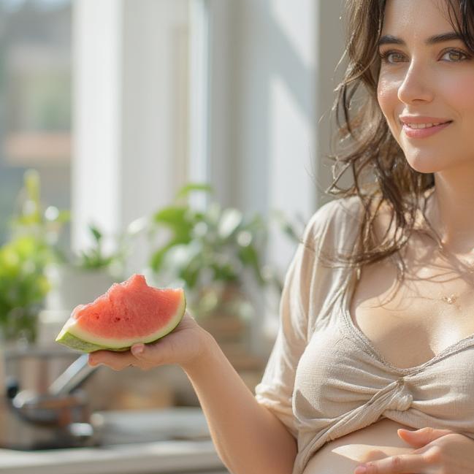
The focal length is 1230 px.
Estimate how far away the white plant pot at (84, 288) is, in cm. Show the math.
Endpoints: (51, 281), (114, 281)
Real size ≈ 17.5 cm
Size in the image = 114 − 51 = 63 px
Depth = focal length × real size ÷ size in the image = 1230 × 17.5 ÷ 63 = 341.7 cm
